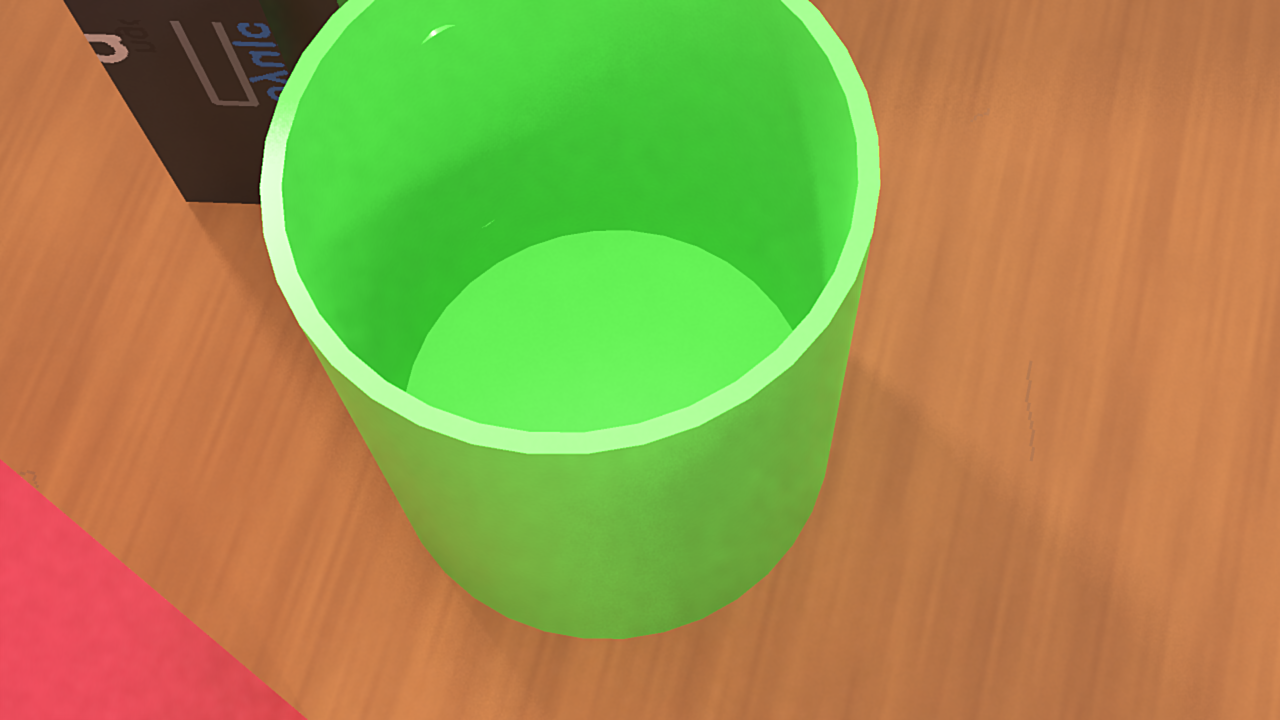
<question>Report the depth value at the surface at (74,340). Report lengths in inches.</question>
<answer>13.4 inches from the camera.</answer>
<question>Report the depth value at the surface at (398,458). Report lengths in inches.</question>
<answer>9.7 inches from the camera.</answer>
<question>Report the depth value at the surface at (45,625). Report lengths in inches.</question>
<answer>7.4 inches from the camera.</answer>
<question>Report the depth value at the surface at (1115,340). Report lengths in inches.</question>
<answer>13.1 inches from the camera.</answer>
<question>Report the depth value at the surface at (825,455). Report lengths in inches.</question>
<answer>11.8 inches from the camera.</answer>
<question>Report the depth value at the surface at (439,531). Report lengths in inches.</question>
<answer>10.9 inches from the camera.</answer>
